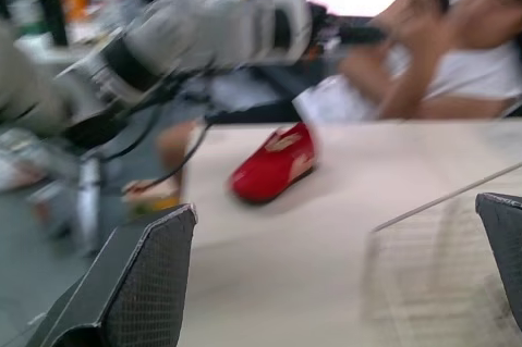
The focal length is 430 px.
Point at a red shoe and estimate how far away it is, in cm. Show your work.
Position in the image: (286, 158)
Edge pixels: (261, 147), (289, 186)
Span in the image = √((289 − 261)² + (186 − 147)²) = 48 px
Actual span ≈ 6.7 cm
Distance from the camera = focal length × actual span ÷ span in the image = 430 × 6.7 ÷ 48 = 60.0 cm
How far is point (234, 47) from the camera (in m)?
0.400
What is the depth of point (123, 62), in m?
0.379
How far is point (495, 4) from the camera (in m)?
0.998
